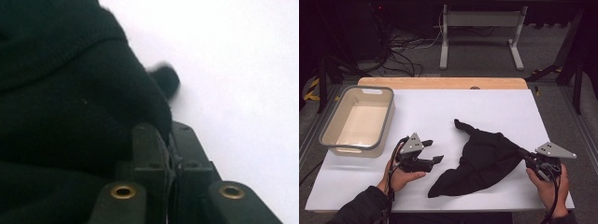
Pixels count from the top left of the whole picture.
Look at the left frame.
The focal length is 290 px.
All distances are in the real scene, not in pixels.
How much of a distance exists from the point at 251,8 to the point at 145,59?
145 millimetres

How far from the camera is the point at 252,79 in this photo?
238 millimetres

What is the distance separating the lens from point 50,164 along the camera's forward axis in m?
0.132

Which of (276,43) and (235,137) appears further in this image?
(276,43)

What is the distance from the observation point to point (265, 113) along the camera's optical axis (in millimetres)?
213

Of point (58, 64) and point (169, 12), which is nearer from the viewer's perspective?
point (58, 64)

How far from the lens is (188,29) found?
0.284m

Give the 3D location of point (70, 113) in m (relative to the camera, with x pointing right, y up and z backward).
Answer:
(-0.037, -0.001, -0.134)

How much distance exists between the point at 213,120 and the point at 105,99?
10.1 cm

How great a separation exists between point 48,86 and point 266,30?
0.755 feet

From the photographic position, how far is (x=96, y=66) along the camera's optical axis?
0.131 m

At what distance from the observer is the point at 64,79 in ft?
0.454

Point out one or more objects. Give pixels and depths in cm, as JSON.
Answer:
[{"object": "cloth", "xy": [19, 99], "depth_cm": 13.6}]

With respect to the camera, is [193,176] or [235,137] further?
[235,137]

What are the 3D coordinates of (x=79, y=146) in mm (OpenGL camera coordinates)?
(-31, -15, -127)

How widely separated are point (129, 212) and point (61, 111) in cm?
8.6

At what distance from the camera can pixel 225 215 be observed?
62mm

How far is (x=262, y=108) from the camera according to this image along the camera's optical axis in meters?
0.216
